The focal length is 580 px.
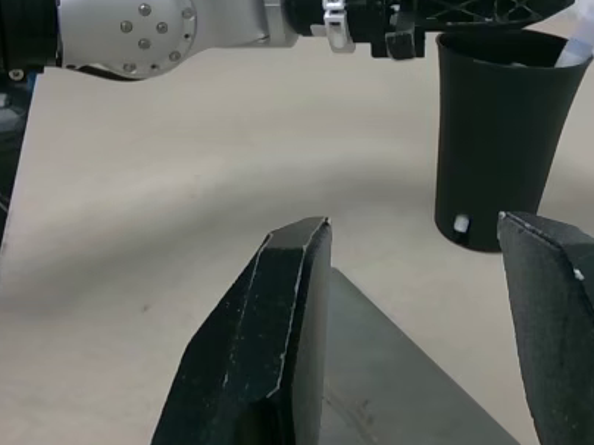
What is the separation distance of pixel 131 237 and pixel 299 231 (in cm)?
26.3

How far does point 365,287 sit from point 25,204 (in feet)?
0.68

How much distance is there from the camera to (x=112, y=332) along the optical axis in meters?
0.27

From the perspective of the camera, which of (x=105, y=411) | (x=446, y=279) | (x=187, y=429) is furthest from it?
(x=446, y=279)

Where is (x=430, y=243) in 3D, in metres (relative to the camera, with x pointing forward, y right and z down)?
(0.327, 0.076, 0.012)

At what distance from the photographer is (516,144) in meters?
0.28

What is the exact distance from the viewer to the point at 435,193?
13.38 inches

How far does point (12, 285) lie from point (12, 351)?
0.149 ft

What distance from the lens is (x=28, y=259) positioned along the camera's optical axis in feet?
1.02

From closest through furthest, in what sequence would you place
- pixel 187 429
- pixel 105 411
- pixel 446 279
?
pixel 187 429 → pixel 105 411 → pixel 446 279

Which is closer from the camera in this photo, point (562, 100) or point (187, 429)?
point (187, 429)

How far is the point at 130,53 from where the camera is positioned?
0.26 meters

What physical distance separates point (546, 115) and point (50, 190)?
29.2 centimetres

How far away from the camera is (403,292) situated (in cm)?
29.2

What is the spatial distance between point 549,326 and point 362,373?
5.56 inches

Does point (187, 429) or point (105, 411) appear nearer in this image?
point (187, 429)

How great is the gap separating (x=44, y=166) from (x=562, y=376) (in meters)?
0.39

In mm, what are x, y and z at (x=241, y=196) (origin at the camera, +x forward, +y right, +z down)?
(370, -34, -17)

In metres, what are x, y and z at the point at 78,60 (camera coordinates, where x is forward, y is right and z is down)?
(0.262, -0.097, -0.072)

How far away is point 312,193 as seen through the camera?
37.1 cm

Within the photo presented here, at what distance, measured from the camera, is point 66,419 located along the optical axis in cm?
23.2

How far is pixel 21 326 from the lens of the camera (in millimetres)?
271
